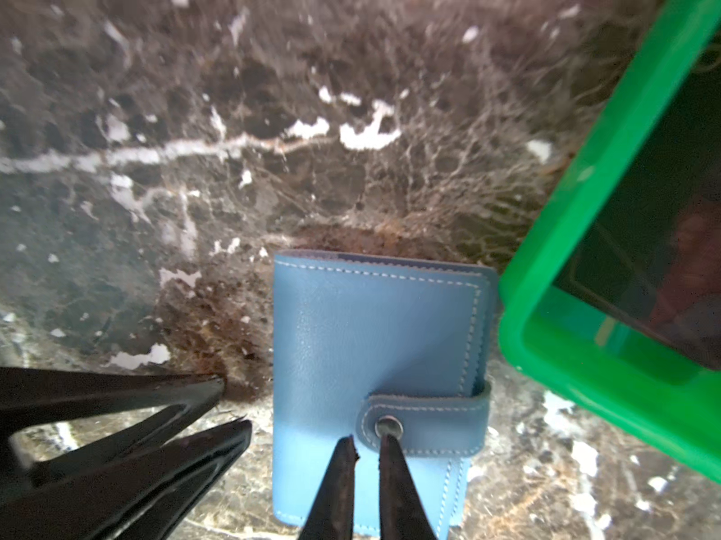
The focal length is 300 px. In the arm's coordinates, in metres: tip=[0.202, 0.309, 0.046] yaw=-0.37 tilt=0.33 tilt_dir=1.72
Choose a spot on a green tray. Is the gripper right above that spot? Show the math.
Green tray: pixel (567, 219)
Spot straight below the gripper: (366, 430)
Gap right in the picture ≈ 0.047 m
Gap up in the picture ≈ 0.067 m
Picture right, in the arm's axes = (cos(yaw), sin(yaw)) = (cos(-0.37), sin(-0.37)) = (0.932, -0.362)
Picture up, in the arm's axes = (-sin(yaw), cos(yaw)) = (0.362, 0.932)
Move = gap right × picture right + gap up × picture up = 0.047 × (0.932, -0.362) + 0.067 × (0.362, 0.932) = (0.068, 0.045) m
Target = tip + move = (0.202, 0.309) + (0.068, 0.045) = (0.270, 0.354) m
Distance to move = √(0.068² + 0.045²) = 0.082 m
Lined up (within 0.02 m)? 0.082 ≥ 0.02, so no
